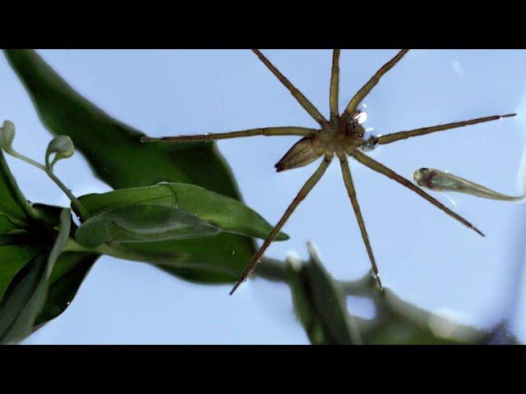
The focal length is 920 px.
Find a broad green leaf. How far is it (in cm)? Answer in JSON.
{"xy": [135, 161], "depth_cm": 18.2}
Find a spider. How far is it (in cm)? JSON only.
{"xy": [332, 144], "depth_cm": 18.6}
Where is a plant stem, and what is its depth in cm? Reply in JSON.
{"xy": [55, 180], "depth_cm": 15.5}
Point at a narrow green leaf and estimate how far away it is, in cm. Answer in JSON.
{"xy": [191, 204], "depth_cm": 16.7}
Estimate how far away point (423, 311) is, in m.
0.195
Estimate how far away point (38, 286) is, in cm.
14.9
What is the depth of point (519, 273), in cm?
20.0
